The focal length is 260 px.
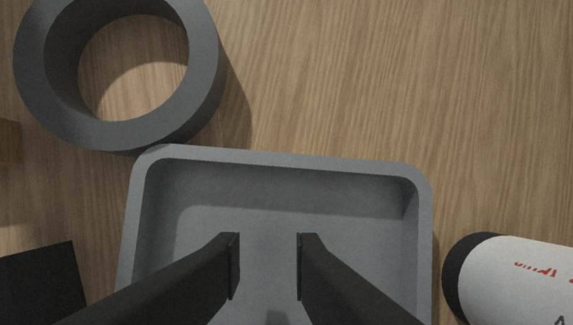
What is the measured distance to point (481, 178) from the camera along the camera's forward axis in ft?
0.55

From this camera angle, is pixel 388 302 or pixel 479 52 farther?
pixel 479 52

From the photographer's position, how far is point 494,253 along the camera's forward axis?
0.14 meters

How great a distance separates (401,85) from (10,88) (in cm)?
24.3

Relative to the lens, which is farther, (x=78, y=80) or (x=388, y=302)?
(x=78, y=80)

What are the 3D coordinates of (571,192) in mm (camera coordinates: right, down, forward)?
(181, 19, 169)

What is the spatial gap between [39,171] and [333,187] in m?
0.17

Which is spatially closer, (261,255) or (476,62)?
(261,255)

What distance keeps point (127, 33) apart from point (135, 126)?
73mm

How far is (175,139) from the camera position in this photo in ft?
0.49

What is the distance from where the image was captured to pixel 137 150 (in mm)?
140

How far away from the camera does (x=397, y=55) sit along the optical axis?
174mm

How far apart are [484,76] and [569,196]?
0.09 m

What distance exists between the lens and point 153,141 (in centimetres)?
13.6

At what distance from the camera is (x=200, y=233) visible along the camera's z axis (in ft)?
0.50

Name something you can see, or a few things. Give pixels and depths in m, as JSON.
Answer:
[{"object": "tray", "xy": [271, 219], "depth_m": 0.155}, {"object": "cube", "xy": [36, 287], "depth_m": 0.124}]

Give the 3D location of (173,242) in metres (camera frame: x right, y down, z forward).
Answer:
(-0.065, 0.045, 0.151)

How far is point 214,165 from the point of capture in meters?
0.16
